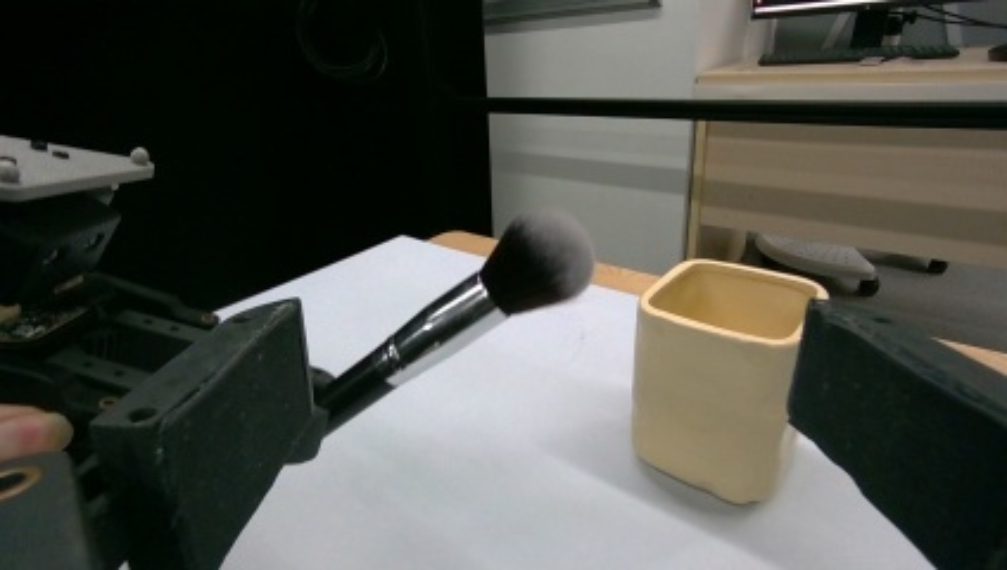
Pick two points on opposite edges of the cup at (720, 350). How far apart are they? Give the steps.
True span ≈ 12.8 cm
Opposite edges: (688, 482), (741, 267)
Span in the image = √((741 - 688)² + (482 - 267)²) = 221 px
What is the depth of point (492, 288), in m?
0.182
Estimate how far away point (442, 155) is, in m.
1.673
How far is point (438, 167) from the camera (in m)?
1.681
